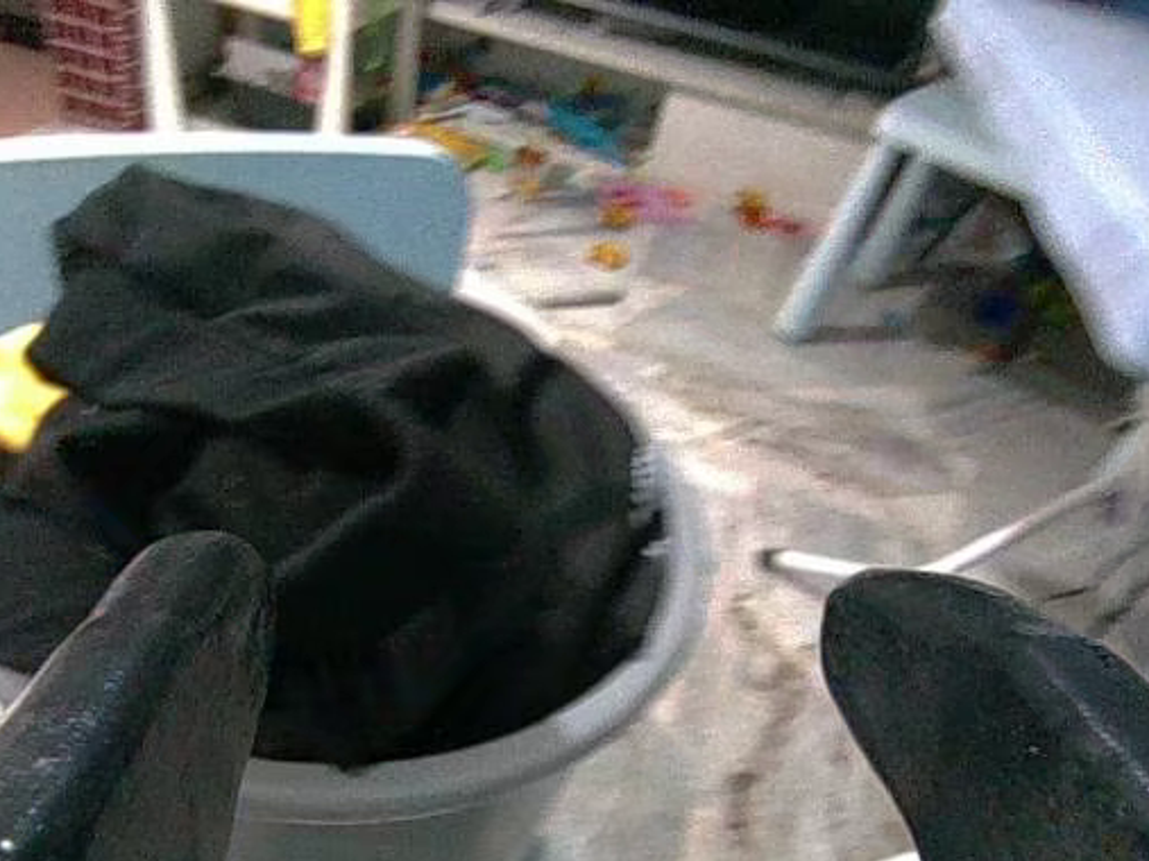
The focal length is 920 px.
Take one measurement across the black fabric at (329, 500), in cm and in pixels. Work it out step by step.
Physical size ≈ 22.6 cm
Opposite edges: (60, 406), (648, 612)
Size in the image = √((648 − 60)² + (612 − 406)²) = 623 px
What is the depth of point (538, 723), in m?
0.313
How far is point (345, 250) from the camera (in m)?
0.372
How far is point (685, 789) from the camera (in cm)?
98.9
